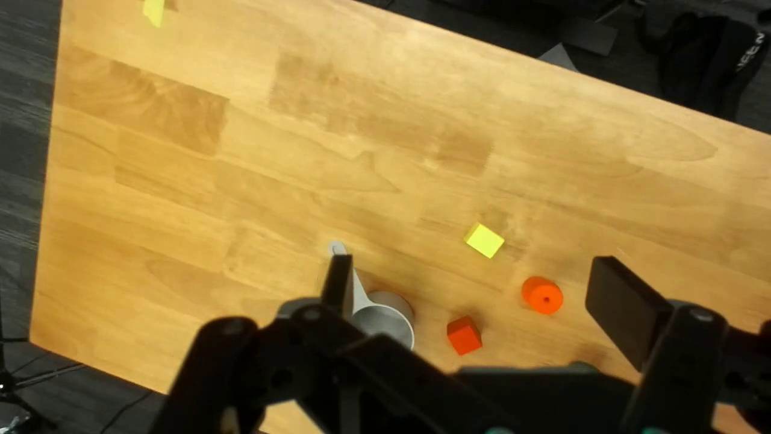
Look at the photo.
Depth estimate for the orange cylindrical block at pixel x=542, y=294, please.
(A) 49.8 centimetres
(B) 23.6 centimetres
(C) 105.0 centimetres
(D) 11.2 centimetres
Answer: A
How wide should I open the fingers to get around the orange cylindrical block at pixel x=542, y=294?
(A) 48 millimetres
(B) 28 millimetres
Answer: A
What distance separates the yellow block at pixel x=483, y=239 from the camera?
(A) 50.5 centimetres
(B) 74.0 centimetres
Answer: A
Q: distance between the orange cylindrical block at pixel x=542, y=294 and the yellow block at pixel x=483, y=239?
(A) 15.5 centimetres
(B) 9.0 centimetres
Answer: B
